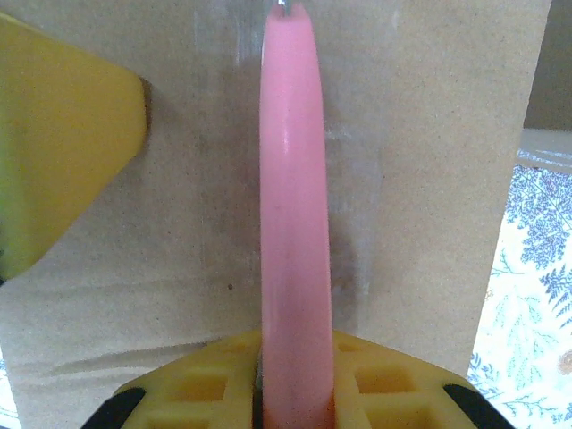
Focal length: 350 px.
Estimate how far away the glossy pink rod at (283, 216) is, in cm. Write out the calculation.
True size ≈ 1.1 cm
Edge pixels: (260, 217), (326, 216)
Size in the image = √((326 - 260)² + (217 - 216)²) = 66 px
Depth = focal length · true size / size in the image = 350 · 1.1 / 66 = 5.8 cm
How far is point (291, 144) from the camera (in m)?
0.055
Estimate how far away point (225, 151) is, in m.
0.078
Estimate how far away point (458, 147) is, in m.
0.092
